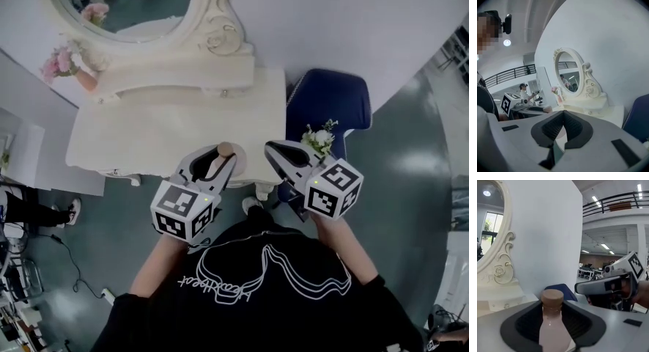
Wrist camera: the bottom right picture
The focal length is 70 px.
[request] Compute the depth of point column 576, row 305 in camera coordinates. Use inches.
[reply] ~3.8 inches.
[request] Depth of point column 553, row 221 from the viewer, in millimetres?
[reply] ~561 millimetres.
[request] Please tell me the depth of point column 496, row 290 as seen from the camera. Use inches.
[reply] ~10.9 inches.
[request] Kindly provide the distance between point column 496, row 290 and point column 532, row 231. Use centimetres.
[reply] ~44.4 centimetres.
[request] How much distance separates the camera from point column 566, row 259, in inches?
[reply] ~29.2 inches.
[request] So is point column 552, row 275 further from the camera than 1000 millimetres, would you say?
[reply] Nope.
